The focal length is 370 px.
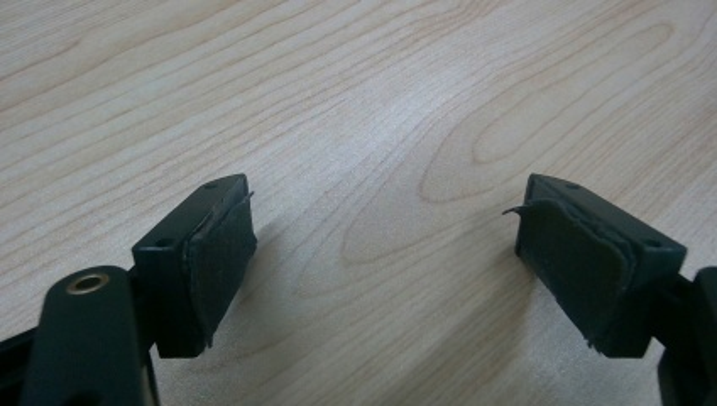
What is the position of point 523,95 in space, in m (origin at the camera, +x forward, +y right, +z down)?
(0.127, 0.058, -0.037)

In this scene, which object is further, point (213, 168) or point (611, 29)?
point (611, 29)

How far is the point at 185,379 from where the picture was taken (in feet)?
0.290

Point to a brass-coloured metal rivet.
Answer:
(87, 281)

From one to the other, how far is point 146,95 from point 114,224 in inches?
1.91

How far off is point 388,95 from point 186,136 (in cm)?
6.8

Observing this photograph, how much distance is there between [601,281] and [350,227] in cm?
6.1

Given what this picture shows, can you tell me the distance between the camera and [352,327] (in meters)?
0.094

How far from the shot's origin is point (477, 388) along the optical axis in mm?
88

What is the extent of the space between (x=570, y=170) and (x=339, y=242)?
76 mm

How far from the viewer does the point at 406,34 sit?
14.0 centimetres

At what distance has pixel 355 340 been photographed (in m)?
0.092

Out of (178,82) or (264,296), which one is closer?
(264,296)

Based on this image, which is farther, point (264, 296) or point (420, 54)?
point (420, 54)

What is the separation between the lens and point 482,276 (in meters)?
0.099

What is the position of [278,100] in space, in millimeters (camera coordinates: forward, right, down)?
(126, -27, -35)

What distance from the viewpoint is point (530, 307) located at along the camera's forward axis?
0.315 ft

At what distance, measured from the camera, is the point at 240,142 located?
0.387ft
